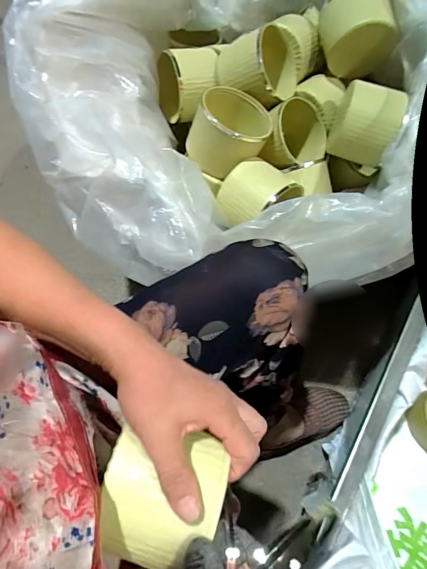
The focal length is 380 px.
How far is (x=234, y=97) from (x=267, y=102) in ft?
0.172

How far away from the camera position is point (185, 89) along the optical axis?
0.586 meters

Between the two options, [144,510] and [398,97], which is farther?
[398,97]

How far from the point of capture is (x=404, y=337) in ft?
1.761

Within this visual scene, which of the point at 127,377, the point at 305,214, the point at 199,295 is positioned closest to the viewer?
the point at 127,377

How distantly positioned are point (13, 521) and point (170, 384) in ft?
0.382

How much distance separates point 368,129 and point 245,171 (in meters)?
0.175

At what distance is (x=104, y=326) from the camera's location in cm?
28.0

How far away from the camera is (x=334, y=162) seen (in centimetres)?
61.5

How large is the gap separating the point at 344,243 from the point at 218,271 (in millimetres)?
177

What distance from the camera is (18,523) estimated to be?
165mm

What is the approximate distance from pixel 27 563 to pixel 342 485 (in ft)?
1.308

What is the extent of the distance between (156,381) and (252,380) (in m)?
0.212

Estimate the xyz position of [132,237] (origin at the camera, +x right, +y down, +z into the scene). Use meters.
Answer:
(-0.107, -0.062, 0.496)

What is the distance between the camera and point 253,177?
522 millimetres

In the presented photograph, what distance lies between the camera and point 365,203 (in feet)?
1.426

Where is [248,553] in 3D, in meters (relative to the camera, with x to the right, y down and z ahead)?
(0.022, 0.168, 0.234)

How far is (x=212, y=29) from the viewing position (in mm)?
710

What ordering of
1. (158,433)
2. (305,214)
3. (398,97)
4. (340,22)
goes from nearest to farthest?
(158,433) → (305,214) → (398,97) → (340,22)

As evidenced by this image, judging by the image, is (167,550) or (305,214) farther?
(305,214)

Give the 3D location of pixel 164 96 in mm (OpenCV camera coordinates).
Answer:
(-90, -344, 687)

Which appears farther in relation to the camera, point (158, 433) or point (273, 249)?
point (273, 249)

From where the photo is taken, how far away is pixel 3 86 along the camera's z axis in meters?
1.158
